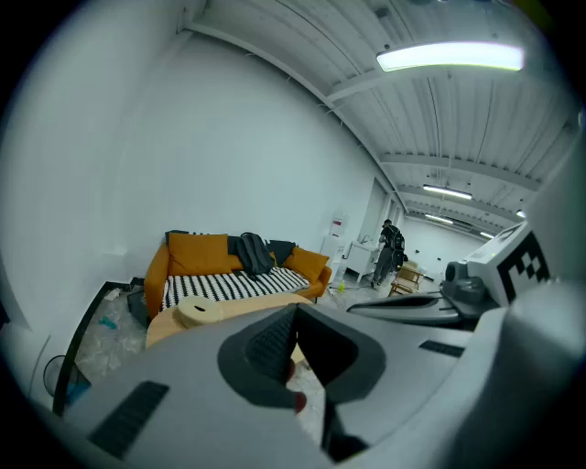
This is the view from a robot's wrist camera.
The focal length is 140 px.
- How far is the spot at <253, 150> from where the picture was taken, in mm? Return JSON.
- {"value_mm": 1287}
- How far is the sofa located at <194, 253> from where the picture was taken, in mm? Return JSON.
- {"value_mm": 1003}
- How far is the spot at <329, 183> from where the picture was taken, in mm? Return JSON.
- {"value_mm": 2060}
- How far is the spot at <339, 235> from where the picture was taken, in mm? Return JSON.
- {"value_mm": 2224}
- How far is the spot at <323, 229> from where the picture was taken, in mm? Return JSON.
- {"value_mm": 2260}
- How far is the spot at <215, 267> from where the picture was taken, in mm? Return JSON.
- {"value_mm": 1072}
